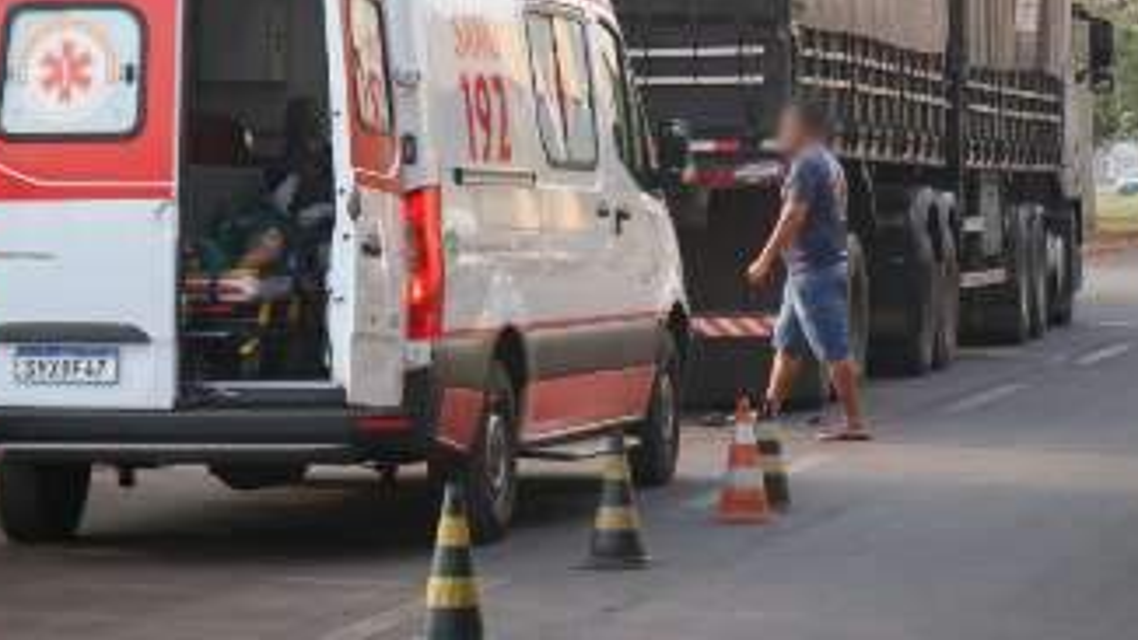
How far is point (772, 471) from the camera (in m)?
16.422
